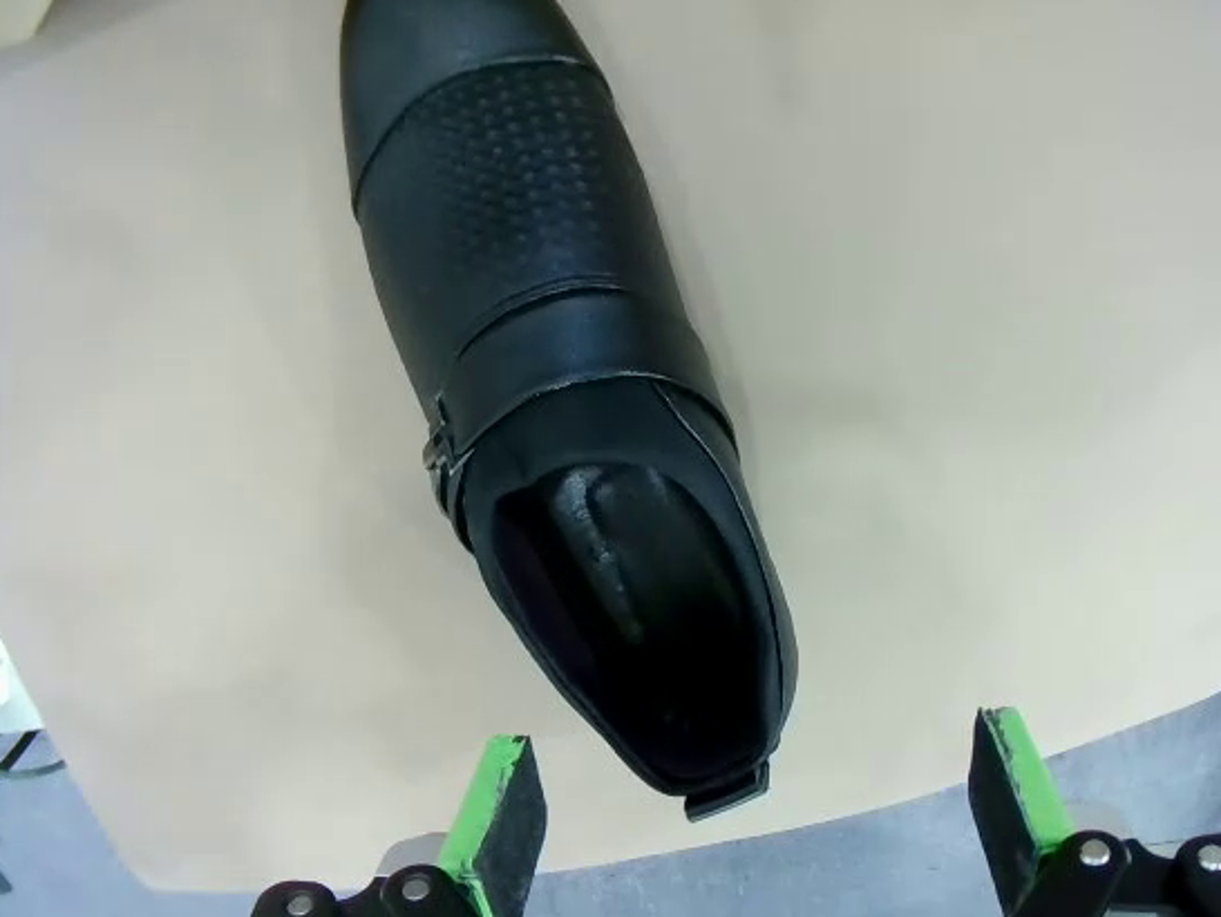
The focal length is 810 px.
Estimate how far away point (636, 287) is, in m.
0.187
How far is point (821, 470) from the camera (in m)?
0.280
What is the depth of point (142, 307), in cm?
24.8
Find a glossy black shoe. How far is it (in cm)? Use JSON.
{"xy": [564, 376], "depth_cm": 17.1}
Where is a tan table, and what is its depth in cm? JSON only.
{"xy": [985, 332], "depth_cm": 26.8}
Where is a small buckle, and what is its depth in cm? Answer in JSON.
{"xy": [437, 466], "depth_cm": 19.2}
